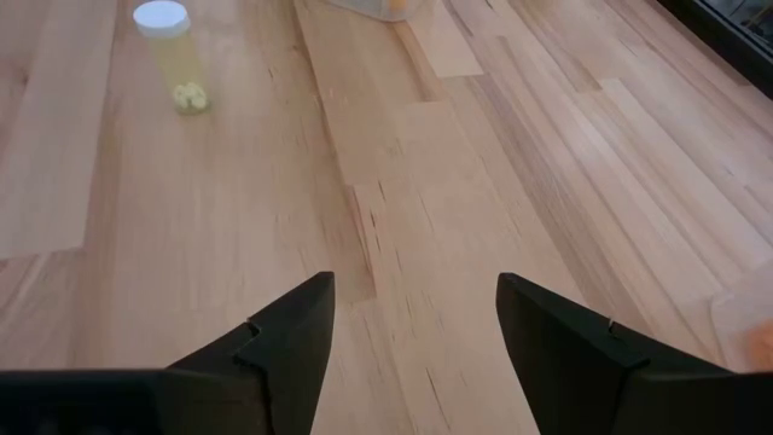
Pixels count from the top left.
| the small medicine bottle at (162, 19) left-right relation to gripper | left |
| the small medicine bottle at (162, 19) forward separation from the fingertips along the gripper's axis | 0.138 m |
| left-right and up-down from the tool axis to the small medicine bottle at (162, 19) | left 0.130 m / up 0.084 m |
